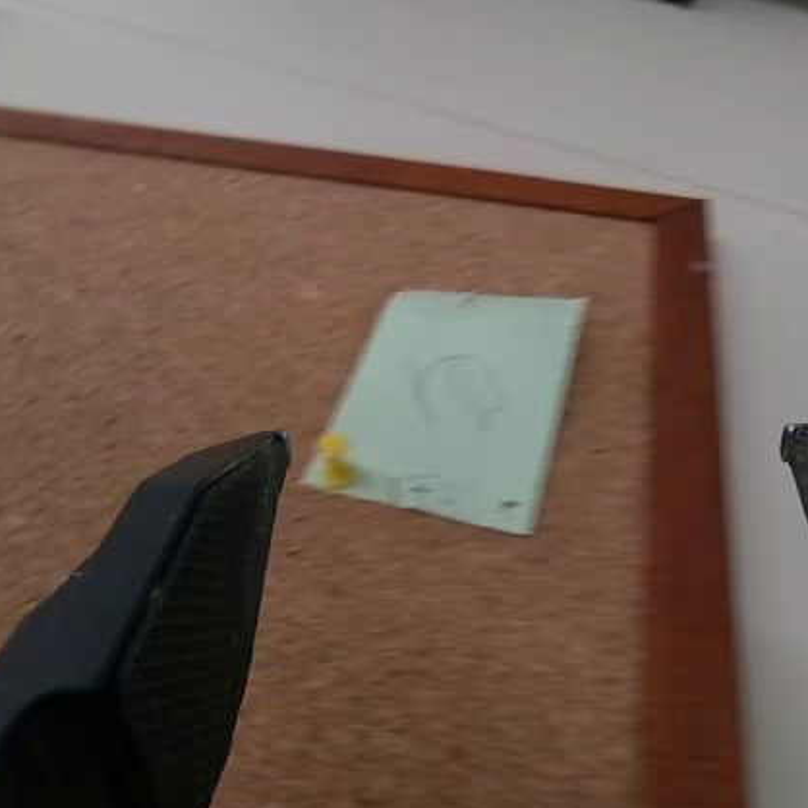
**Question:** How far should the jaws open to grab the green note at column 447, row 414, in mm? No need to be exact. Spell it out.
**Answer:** Fifty millimetres.

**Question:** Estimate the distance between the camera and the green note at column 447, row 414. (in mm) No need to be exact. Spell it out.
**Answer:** One hundred seventy-eight millimetres.

